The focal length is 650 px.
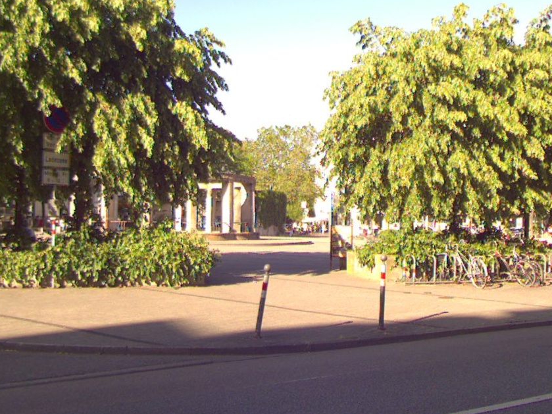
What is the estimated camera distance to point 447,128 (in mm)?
16203

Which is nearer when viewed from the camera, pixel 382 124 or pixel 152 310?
pixel 152 310

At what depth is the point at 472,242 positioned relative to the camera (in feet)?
54.0

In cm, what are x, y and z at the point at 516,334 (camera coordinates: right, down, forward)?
(339, 172, 899)

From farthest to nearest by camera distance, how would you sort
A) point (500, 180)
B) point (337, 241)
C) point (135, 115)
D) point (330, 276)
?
point (337, 241), point (500, 180), point (330, 276), point (135, 115)

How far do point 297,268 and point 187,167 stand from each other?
4905 millimetres

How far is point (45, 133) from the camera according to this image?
13513 mm

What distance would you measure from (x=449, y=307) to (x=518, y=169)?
287 inches

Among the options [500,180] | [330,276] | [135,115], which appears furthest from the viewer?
[500,180]

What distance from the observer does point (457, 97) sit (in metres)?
15.3

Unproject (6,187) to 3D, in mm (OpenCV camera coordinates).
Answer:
(-5734, -387, 13955)

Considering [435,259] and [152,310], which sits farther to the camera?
[435,259]

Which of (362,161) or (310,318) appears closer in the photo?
(310,318)

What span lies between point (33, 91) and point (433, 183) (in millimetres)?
9347

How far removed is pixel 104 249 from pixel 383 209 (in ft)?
22.9

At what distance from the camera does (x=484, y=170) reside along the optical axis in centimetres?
1605

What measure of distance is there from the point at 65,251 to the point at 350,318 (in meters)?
6.61

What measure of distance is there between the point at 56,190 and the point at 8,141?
1.87 metres

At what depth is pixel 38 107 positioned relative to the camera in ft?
42.7

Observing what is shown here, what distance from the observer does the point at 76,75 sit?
1260cm

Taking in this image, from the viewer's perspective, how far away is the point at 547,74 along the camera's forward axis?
17514mm

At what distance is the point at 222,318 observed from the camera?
985cm

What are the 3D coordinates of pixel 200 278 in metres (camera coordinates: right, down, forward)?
(-1.68, 1.54, 14.52)
